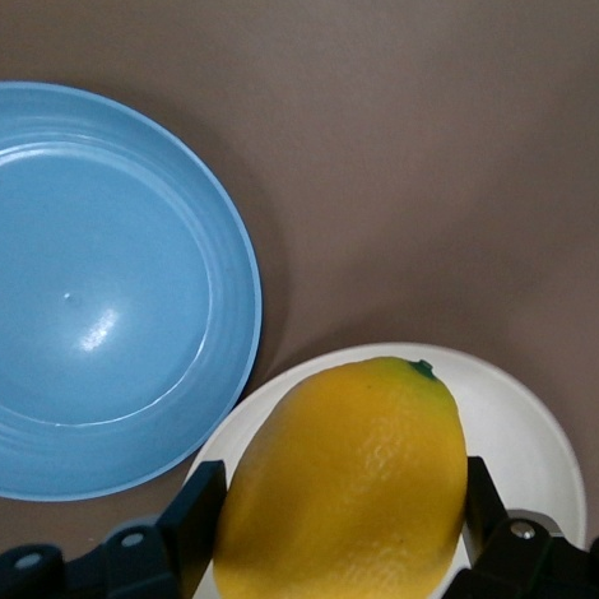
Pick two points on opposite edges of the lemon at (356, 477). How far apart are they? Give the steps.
True size: about 6.1 cm
Endpoints: (233, 477), (465, 477)
Size in pixels = 465 - 233 = 232 px
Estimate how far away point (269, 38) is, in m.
0.225
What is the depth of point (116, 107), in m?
0.206
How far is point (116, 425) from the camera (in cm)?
23.2
